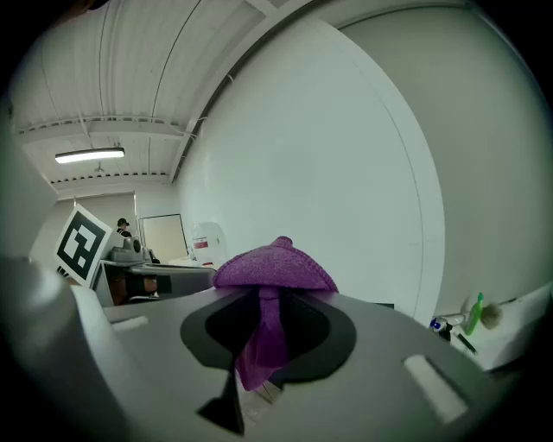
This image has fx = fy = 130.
Assess if the point at x=189, y=146 is at a larger distance from the camera than the purple cloth at x=275, y=268.
yes
Quick one: depth of the point at x=345, y=280?
approximately 23.1 inches
I want to know how far the point at x=321, y=149 is from the camera.
approximately 23.3 inches
What's the depth of the point at x=293, y=119 in this frame?
approximately 26.1 inches
Work out how far the point at x=339, y=268 is from the camera's viewpoint.
approximately 23.9 inches
